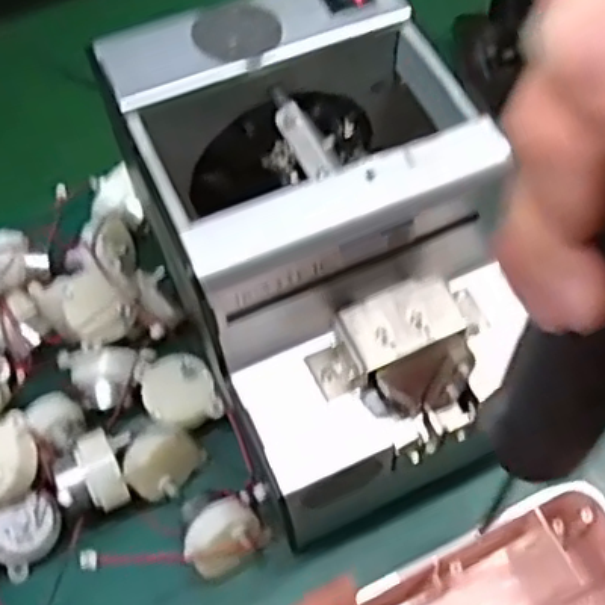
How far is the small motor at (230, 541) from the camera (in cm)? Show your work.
Endpoints: (183, 558), (261, 519)
Actual size ≈ 3.8 cm
Apparent size = √((261 − 183)² + (558 − 519)²) = 87 px
Focal length ≈ 860 px
Distance from the camera = focal length × actual size / apparent size = 860 × 3.8 / 87 = 37.6 cm
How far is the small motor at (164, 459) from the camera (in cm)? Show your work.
Endpoints: (187, 431), (132, 492)
Actual size ≈ 3.7 cm
Apparent size = √((187 − 132)² + (492 − 431)²) = 82 px
Distance from the camera = focal length × actual size / apparent size = 860 × 3.7 / 82 = 38.8 cm
